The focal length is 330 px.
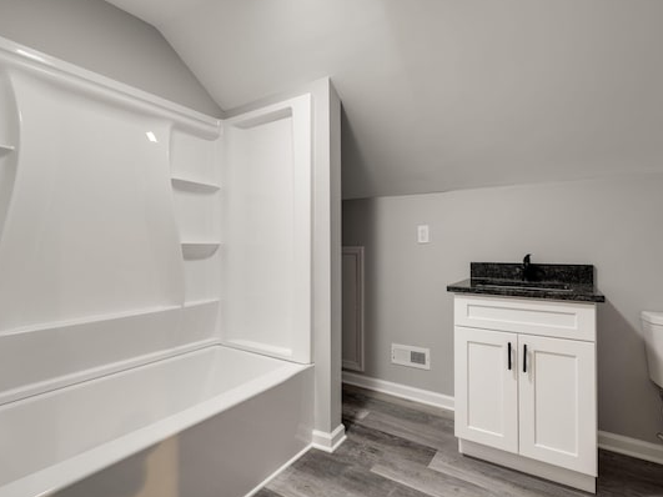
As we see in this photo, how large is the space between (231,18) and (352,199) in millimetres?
1410

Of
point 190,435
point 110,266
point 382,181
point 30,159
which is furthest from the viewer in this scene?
point 382,181

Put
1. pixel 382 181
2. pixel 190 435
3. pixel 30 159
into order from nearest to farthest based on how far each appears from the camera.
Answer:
pixel 190 435
pixel 30 159
pixel 382 181

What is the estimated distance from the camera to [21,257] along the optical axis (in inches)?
59.8

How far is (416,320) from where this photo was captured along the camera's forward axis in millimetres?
2403

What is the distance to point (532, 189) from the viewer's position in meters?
1.95

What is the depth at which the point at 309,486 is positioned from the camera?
1547 mm

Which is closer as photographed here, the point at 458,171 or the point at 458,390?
the point at 458,390

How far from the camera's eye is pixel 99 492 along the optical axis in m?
1.03

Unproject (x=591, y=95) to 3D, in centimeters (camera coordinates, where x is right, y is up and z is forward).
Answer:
(122, 72, 152)

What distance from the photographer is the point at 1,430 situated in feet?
4.55

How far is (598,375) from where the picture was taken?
1.78 meters

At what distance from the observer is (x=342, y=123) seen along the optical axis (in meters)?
2.16

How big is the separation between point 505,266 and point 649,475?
118 centimetres

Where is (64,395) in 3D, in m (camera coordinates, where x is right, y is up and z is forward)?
(-1.21, -0.67, 1.58)

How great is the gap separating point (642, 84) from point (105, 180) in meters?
2.60

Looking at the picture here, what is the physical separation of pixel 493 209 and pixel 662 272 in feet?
2.87

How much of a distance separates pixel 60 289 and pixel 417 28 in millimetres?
2095

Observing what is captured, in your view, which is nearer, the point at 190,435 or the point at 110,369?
the point at 190,435

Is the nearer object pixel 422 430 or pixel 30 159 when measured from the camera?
pixel 30 159

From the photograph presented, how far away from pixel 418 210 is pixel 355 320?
3.28 ft

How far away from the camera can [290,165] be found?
2044 millimetres

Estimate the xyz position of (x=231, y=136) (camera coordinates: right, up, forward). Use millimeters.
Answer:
(-678, 765, 2312)
